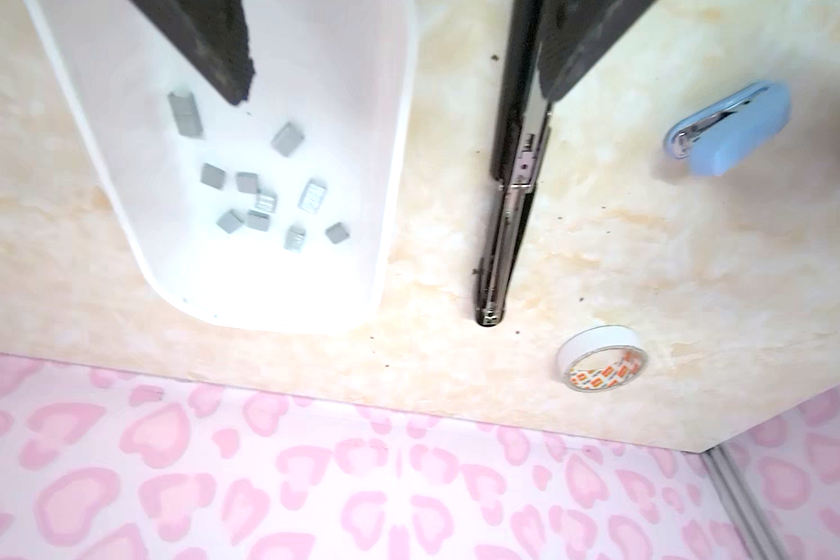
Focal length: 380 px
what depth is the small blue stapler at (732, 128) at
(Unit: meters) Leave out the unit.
0.236
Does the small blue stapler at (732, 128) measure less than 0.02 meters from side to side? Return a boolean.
false
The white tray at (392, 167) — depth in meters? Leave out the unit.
0.203
